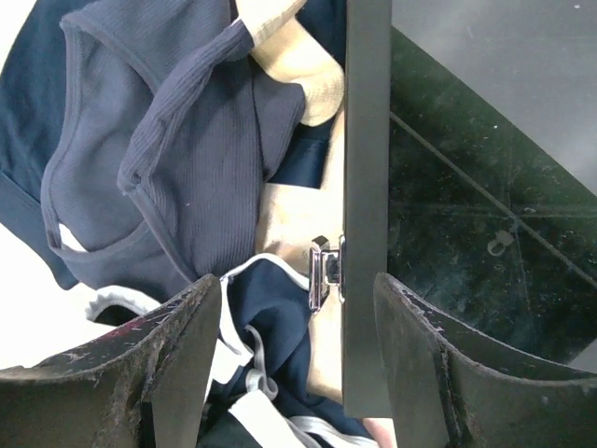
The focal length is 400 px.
The z-distance from the camera to the spot at pixel <543, 334> is 19.2 cm.
Looking at the spot at pixel <289, 349> and the spot at pixel <50, 282>, what sits nearer the lens is the spot at pixel <289, 349>.
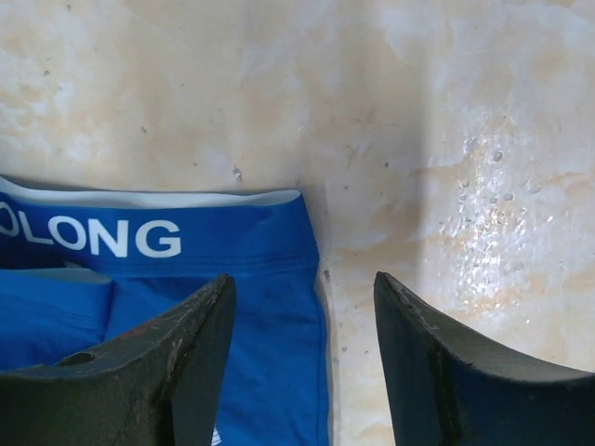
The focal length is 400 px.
The z-distance from the camera to the spot at pixel <1, 223> is 18.5 cm.
Looking at the spot at pixel <491, 278> and the spot at pixel <39, 341>, what sits nearer the lens is the spot at pixel <491, 278>.
